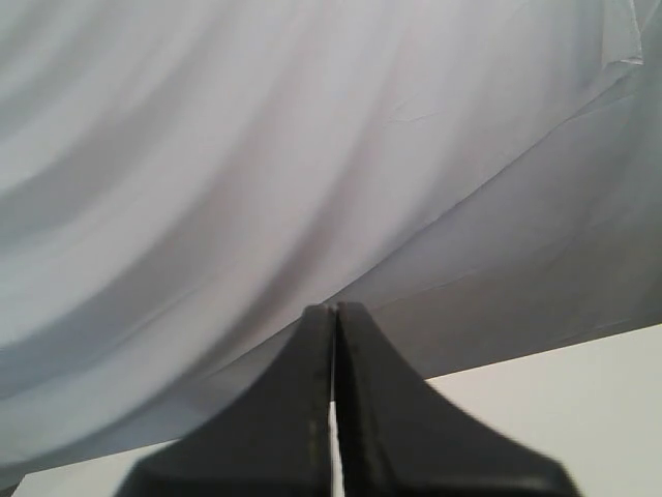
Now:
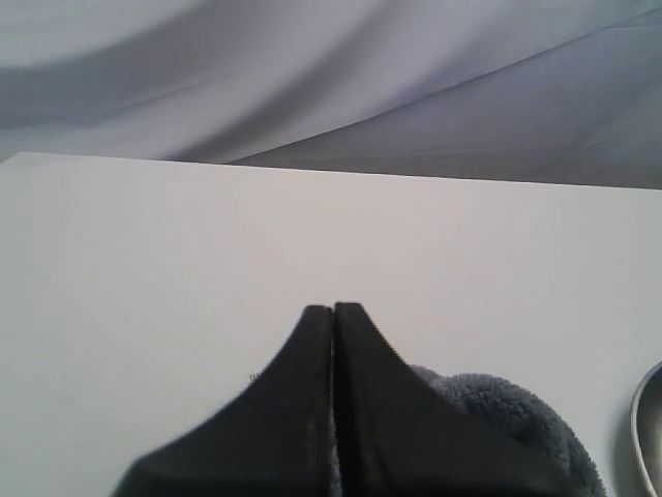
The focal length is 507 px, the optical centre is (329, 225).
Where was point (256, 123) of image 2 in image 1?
[255, 314]
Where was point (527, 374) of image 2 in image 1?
out of view
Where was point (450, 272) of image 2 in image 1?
out of view
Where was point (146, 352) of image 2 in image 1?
out of view
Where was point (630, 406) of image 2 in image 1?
out of view
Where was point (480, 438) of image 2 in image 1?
on the gripper
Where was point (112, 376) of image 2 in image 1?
out of view
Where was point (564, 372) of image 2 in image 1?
out of view
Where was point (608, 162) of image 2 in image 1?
[615, 238]
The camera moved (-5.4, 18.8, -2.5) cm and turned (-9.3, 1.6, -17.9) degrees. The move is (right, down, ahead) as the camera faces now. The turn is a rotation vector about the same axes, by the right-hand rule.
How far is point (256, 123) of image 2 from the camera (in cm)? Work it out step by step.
Match in image 1: (255, 314)
Lens distortion: small
Corrected for the turn = (255, 314) rotated by (9.3, -1.6, 17.9) degrees = (231, 203)
Parallax in y = 203 − 123 = 80 px
Pixels from centre = 203 − 225 = -22 px
Depth = (focal length × move down − pixels from centre × move ahead) ÷ parallax = (507 × 18.8 − (-22) × (-2.5)) ÷ 80 = (9531.6 − 55) ÷ 80 = 9476.6 ÷ 80 = 118.5 cm
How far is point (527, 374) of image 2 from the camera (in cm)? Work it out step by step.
Match in image 1: out of view, so can't triangulate
Depth by eye ≈ 36.9 cm
